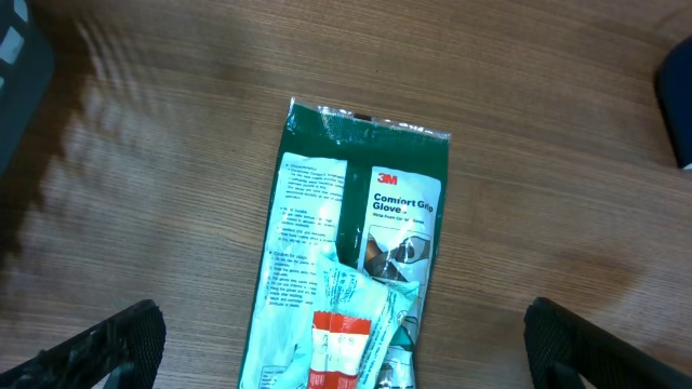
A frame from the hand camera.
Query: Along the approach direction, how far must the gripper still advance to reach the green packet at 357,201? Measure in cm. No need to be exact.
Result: 17 cm or so.
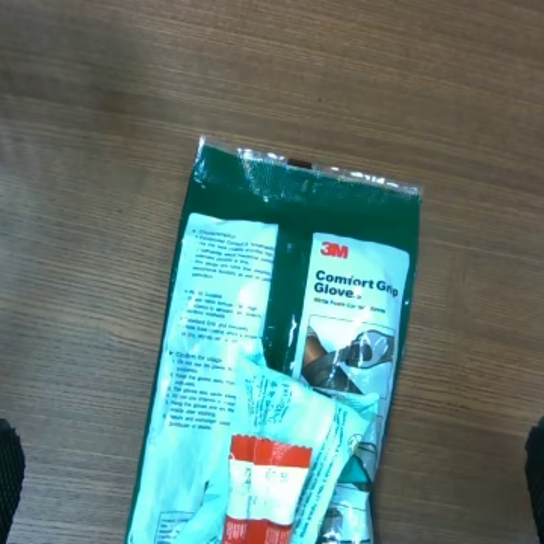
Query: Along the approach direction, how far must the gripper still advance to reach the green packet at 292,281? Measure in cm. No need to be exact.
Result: 17 cm or so.
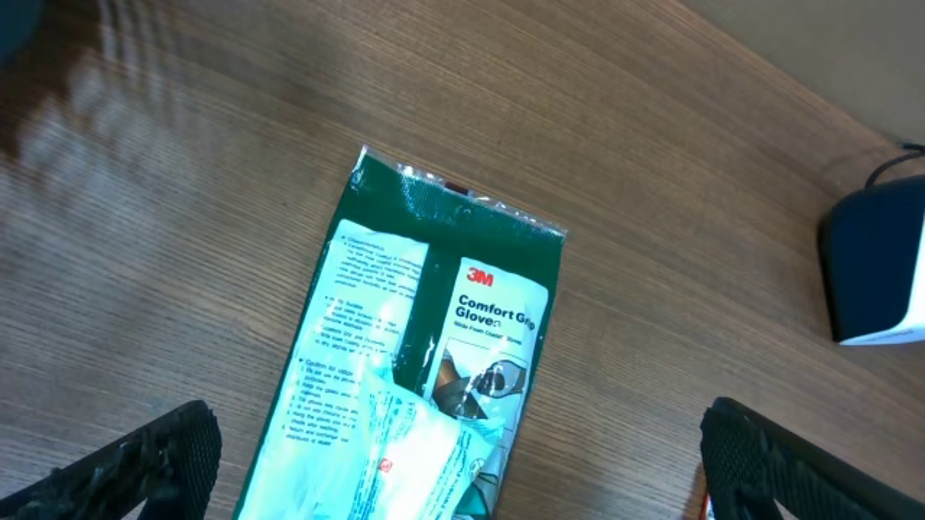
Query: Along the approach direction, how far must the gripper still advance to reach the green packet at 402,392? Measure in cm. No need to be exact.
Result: 12 cm or so.
